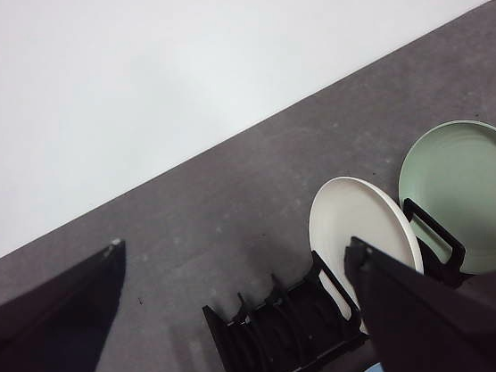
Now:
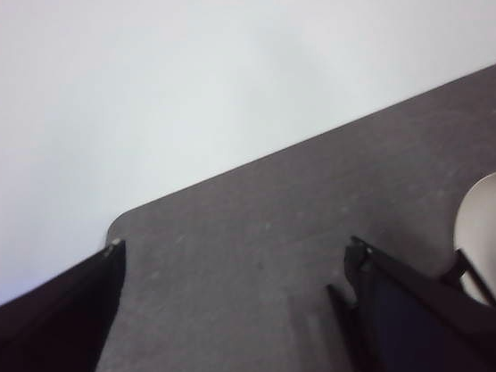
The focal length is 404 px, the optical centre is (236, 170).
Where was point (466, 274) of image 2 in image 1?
[321, 272]
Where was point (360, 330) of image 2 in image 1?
[239, 345]
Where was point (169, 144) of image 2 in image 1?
[27, 185]
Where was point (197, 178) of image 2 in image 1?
[66, 218]
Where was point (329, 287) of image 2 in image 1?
[205, 309]
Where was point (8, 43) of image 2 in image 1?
out of view
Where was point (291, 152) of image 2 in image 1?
[163, 180]
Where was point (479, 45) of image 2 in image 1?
[316, 69]
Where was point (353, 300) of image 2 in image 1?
[232, 315]
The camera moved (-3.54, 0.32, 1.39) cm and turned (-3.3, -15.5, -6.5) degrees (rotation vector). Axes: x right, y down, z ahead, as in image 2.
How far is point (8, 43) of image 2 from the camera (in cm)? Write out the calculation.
In image 1: out of view, so can't triangulate
Estimated depth ≈ 70.3 cm
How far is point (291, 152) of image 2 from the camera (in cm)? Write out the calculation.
In image 1: (163, 180)
Lens distortion: small
Without the rotation = (163, 180) rotated by (3.3, 15.5, 6.5) degrees = (274, 155)
Parallax in x = 274 − 291 = -17 px
Pixels from centre = 274 − 236 = 38 px
Depth = (focal length × move right − pixels from centre × move ahead) / parallax = (404 × (-3.54) − 38 × 1.39) / (-17) = (-1430.16 − 52.82) / (-17) = -1482.98 / (-17) = 87.2 cm
